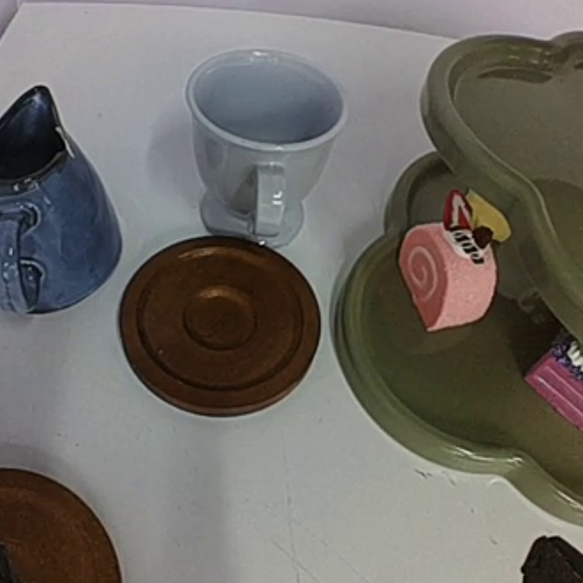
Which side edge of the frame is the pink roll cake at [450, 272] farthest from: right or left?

Left.

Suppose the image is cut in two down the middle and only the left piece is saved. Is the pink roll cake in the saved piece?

No.

